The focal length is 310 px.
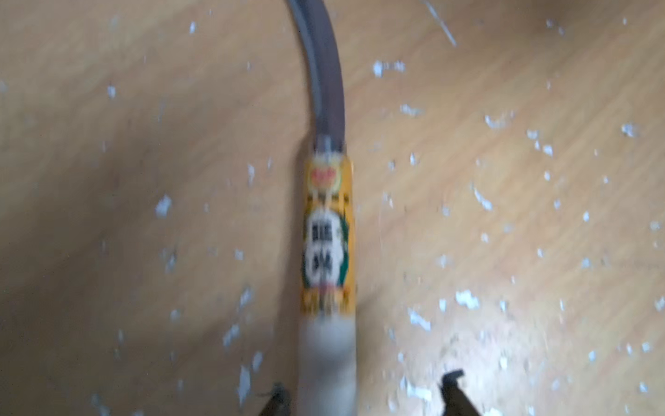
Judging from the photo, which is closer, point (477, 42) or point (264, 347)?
point (264, 347)

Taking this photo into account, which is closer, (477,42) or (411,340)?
(411,340)

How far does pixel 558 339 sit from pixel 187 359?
0.167 meters

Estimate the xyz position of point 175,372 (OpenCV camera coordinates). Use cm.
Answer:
(-6.5, 6.5, 13.5)

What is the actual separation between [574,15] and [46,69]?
0.855ft

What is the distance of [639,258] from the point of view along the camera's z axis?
139 millimetres

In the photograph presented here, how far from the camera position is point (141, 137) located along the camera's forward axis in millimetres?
153

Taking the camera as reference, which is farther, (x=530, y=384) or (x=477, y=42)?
(x=477, y=42)

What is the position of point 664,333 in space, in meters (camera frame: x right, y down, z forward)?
(0.161, 0.057, 0.133)

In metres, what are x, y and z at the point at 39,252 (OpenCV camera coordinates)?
(-0.123, 0.018, 0.145)

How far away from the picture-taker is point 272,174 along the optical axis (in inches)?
5.84

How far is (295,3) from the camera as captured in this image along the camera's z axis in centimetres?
15.9

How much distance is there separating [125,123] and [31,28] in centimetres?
6.0

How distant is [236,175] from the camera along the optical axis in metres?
0.149

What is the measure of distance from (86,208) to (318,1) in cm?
13.8

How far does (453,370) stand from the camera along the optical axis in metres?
0.132

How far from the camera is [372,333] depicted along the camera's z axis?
135 millimetres

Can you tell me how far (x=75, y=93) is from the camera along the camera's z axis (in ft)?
0.514

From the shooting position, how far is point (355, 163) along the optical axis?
148 mm

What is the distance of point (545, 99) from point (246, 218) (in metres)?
0.158

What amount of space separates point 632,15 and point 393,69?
137 millimetres
